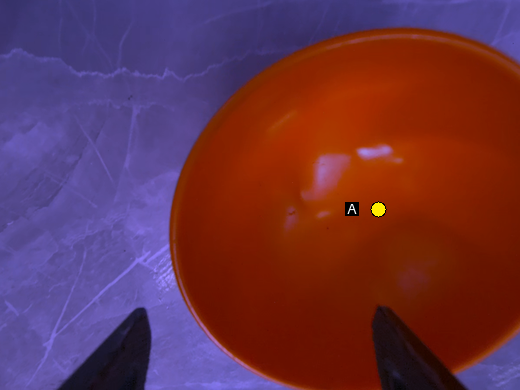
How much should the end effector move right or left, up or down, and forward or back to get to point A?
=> 5 centimetres to the right, 1 centimetre up and 4 centimetres forward.
